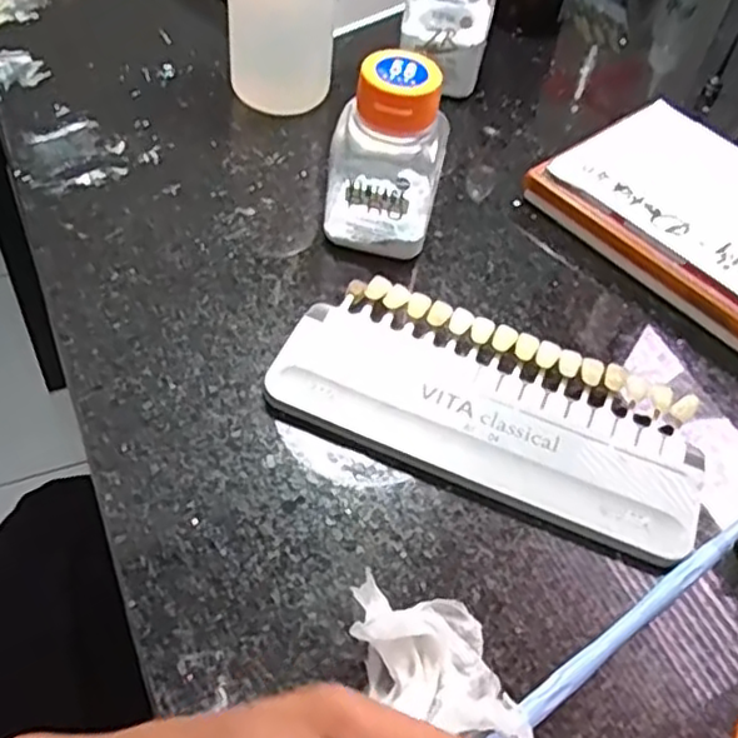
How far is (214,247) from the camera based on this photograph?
0.314 metres

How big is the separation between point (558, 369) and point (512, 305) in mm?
40

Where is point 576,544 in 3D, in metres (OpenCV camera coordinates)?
(0.066, 0.056, 0.250)

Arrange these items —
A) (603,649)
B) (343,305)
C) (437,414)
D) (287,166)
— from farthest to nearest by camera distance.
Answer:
(287,166) > (343,305) > (437,414) > (603,649)

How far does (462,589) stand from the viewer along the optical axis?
9.27 inches

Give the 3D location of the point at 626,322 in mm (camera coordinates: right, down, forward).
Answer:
(103, -19, 313)

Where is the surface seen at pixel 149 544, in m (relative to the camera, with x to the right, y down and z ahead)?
(-0.066, 0.052, 0.234)

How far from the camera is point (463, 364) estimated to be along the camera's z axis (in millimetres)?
285

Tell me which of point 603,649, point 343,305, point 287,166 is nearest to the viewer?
point 603,649

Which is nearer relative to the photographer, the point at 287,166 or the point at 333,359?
the point at 333,359

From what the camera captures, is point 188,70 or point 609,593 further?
point 188,70

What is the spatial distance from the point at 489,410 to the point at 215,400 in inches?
3.71

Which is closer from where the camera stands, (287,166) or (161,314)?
(161,314)

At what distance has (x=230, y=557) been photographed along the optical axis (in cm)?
23.3

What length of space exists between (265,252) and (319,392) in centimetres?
7.6

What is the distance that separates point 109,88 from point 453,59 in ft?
0.541

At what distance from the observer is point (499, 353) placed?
287 mm

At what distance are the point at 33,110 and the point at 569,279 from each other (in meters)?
0.251

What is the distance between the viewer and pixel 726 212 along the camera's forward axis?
12.92 inches

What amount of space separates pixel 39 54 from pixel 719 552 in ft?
1.219

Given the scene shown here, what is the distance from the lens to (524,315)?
12.22 inches

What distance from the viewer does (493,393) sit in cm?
27.7

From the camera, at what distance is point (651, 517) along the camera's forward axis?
0.251m
